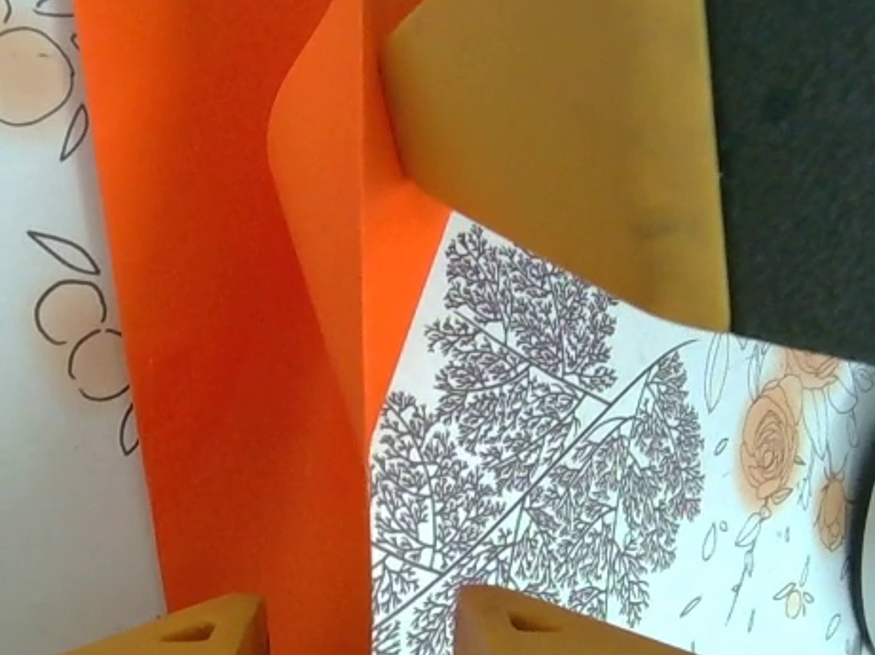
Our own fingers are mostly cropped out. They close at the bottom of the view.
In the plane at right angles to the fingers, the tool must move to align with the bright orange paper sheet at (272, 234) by 0.01 m to the left and 0.04 m up.
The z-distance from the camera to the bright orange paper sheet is 0.11 m.
